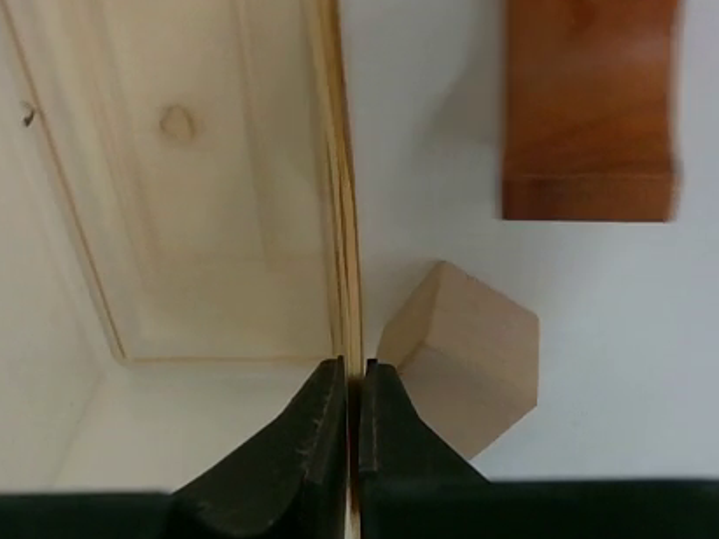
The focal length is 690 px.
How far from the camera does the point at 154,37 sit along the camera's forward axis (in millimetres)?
146

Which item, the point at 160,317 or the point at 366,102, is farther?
the point at 160,317

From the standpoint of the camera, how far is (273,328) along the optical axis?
18.9cm

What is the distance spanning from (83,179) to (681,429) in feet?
0.554

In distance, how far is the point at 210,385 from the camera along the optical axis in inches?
8.15

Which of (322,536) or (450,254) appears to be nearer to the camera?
(322,536)

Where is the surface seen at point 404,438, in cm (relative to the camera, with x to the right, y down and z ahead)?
(0.6, 2.4, 9.6)

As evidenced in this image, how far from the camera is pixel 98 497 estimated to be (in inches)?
1.34

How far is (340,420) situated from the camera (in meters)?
0.113

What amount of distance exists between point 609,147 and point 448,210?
0.155 feet

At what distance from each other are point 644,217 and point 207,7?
0.307 ft

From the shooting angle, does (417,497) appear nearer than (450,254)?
Yes

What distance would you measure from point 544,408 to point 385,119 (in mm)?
93

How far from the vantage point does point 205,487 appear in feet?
0.260

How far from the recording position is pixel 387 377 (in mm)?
128

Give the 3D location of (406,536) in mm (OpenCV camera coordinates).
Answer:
(2, 13, 32)

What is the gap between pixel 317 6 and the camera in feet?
0.442
